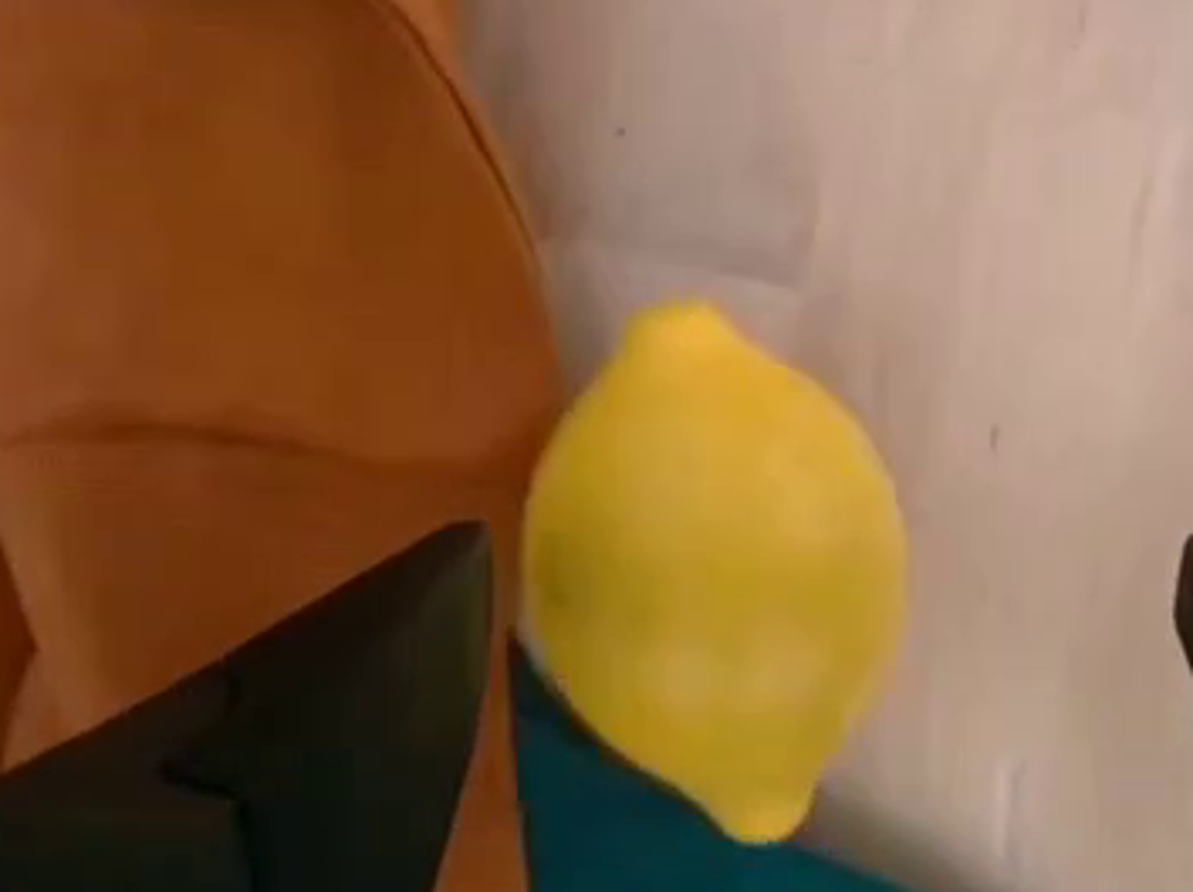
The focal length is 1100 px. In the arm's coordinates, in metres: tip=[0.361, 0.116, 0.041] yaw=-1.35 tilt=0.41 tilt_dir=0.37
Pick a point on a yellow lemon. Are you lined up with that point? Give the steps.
Yellow lemon: at (714, 569)
Going straight down, the gripper lands at: (829, 572)
Offset right in the picture ≈ -0.012 m
Offset up in the picture ≈ 0.001 m
Picture right, in the arm's axes = (cos(yaw), sin(yaw)) = (cos(-1.35), sin(-1.35)) = (0.219, -0.976)
Picture up, in the arm's axes = (-sin(yaw), cos(yaw)) = (0.976, 0.219)
Move = offset right × picture right + offset up × picture up = -0.012 × (0.219, -0.976) + 0.001 × (0.976, 0.219) = (-0.002, 0.012) m
New position = tip + move = (0.361, 0.116) + (-0.002, 0.012) = (0.359, 0.128) m
Distance to move = √((-0.002)² + 0.012²) = 0.012 m
Lined up (within 0.02 m)? 0.012 < 0.02, so yes
